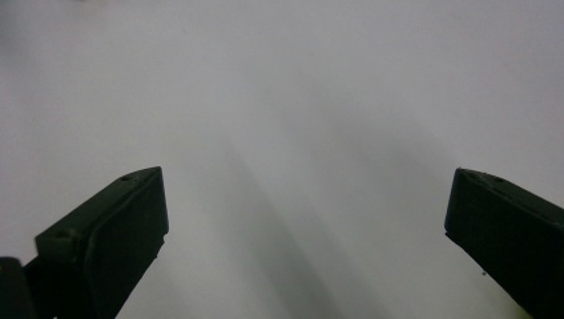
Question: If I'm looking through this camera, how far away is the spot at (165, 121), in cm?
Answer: 18.0

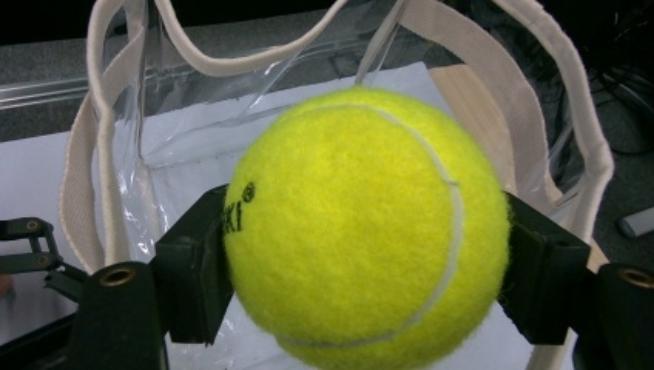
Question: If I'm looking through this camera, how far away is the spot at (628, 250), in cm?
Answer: 111.7

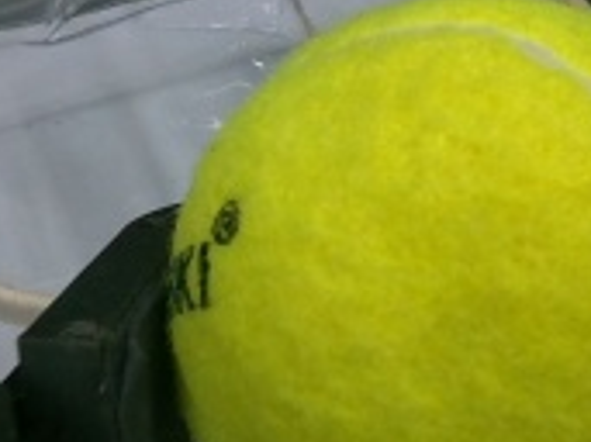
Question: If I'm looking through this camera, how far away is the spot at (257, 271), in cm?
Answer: 6.7

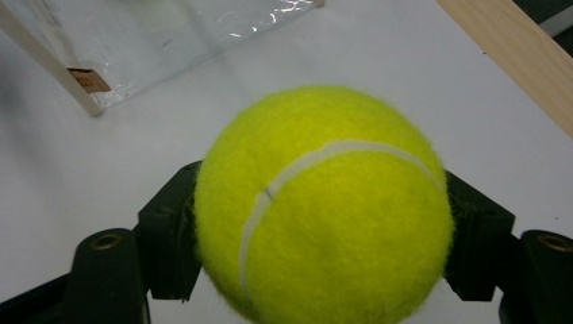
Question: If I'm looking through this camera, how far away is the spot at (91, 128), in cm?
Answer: 25.9

